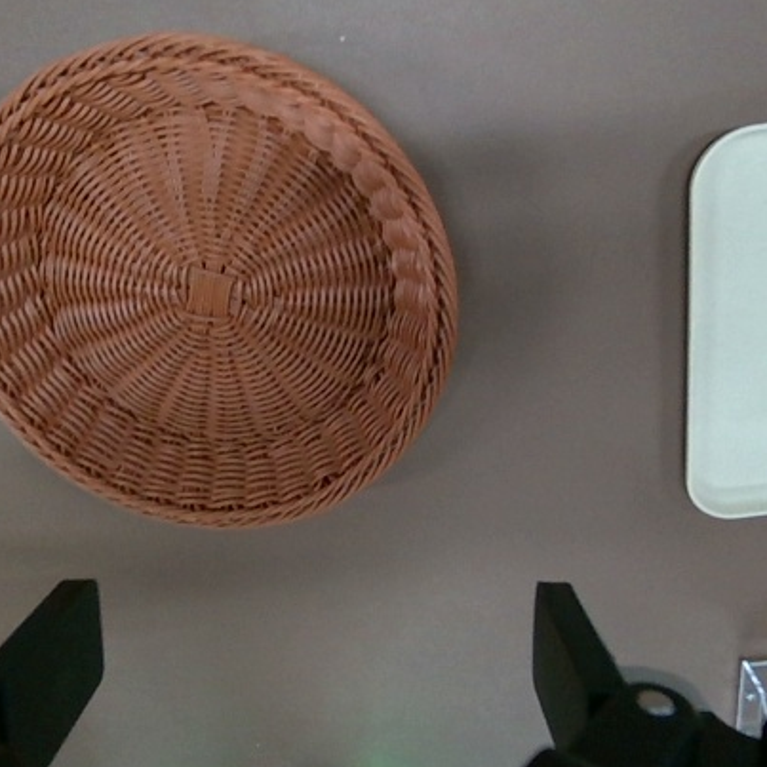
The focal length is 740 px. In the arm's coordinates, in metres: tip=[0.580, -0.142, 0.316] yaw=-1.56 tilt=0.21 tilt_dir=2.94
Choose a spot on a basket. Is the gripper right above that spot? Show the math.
Basket: pixel (202, 280)
Spot straight below the gripper: (375, 262)
Error right in the image ~ -0.105 m
Error up in the image ~ -0.011 m
Image right, in the arm's axes = (cos(yaw), sin(yaw)) = (cos(-1.56), sin(-1.56)) = (0.011, -1.000)
Image up, in the arm's axes = (-sin(yaw), cos(yaw)) = (1.000, 0.011)
Move = error right * image right + error up * image up = -0.105 * (0.011, -1.000) + (-0.011) * (1.000, 0.011) = (-0.012, 0.105) m
New position = tip + move = (0.580, -0.142) + (-0.012, 0.105) = (0.568, -0.037) m
Length of the move = sqrt((-0.012)**2 + 0.105**2) = 0.106 m
Lined up (within 0.02 m)? 0.106 >= 0.02, so no
